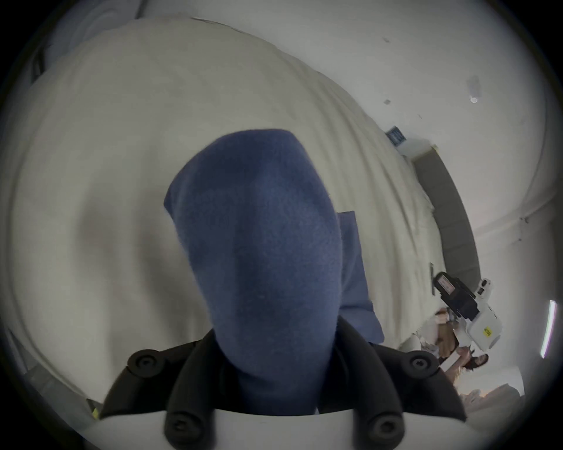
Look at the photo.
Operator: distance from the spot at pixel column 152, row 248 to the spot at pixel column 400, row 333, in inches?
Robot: 18.7 in
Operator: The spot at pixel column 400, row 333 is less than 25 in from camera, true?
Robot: yes
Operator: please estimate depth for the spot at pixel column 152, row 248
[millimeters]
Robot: 101 mm
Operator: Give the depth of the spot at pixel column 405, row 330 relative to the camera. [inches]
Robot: 11.5 in
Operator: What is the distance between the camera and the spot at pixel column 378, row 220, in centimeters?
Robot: 31.0 cm
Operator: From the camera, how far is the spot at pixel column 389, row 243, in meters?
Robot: 0.322 m
